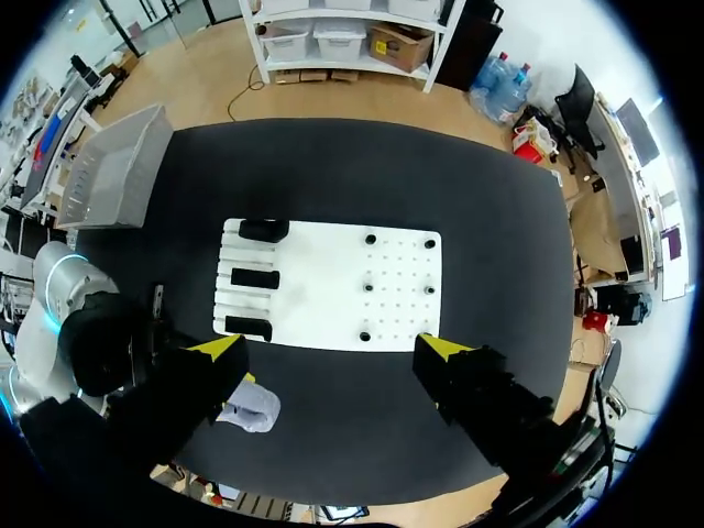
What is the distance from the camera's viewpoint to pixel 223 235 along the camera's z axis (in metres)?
0.290

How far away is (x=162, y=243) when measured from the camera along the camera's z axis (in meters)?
0.297

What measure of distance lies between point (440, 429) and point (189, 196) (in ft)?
1.758

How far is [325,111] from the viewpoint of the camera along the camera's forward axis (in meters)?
1.214

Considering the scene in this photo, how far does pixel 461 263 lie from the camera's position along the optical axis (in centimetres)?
29.6

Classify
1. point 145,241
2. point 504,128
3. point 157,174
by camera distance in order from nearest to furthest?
point 145,241 < point 157,174 < point 504,128

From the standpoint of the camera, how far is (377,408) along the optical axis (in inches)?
10.32

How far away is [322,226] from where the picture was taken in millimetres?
295

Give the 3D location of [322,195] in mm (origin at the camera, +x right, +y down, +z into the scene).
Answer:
(-21, -84, 311)

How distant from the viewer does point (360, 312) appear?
27.7 cm

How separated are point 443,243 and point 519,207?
18.9 cm

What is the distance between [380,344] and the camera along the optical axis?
271 mm

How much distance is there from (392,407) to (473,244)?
25.8 cm

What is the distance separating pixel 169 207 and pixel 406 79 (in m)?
1.728

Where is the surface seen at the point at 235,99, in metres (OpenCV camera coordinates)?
(-0.718, -1.104, 1.242)

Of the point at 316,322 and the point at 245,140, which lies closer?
the point at 316,322

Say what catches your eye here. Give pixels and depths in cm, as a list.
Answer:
- black stands [255, 278]: 26.1 cm

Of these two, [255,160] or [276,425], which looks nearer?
[276,425]
